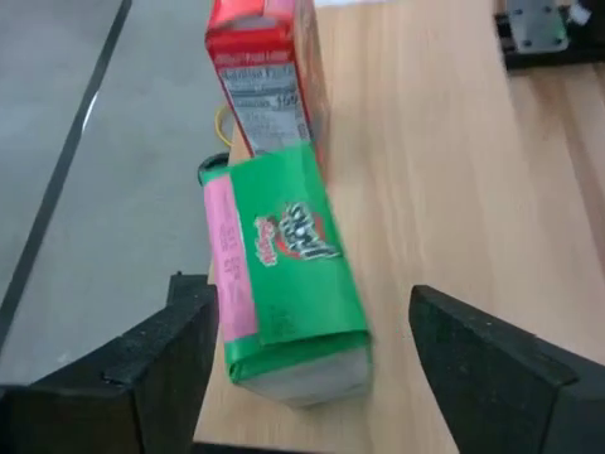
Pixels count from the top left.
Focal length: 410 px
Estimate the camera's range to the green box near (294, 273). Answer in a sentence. The green box near (294, 273) is at a depth of 0.116 m.
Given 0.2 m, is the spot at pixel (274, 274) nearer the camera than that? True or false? true
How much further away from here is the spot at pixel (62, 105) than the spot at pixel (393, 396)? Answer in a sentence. The spot at pixel (62, 105) is farther from the camera than the spot at pixel (393, 396) by 1.634 m.
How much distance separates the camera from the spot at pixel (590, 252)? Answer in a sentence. The spot at pixel (590, 252) sits 0.376 m from the camera.
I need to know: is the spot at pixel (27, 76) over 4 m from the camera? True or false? false
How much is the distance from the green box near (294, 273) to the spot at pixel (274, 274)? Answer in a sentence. Between the green box near (294, 273) and the spot at pixel (274, 274), the distance is 0.006 m.
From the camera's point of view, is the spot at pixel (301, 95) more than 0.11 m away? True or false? true
